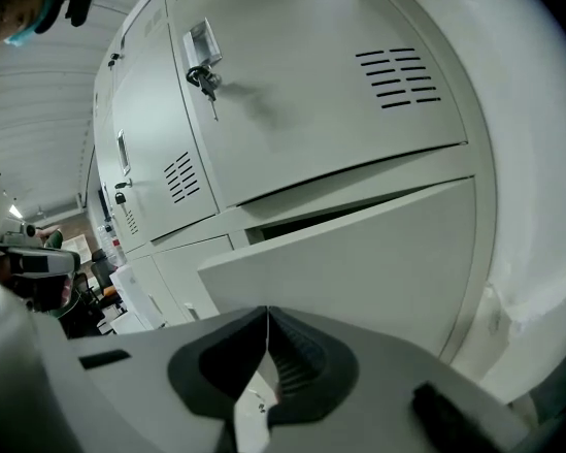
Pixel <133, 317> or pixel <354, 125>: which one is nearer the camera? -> pixel <354, 125>
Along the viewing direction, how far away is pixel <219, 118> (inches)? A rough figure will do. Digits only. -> 5
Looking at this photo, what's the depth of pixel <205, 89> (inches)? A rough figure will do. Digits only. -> 4
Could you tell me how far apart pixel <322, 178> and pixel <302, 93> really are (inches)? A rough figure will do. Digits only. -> 3
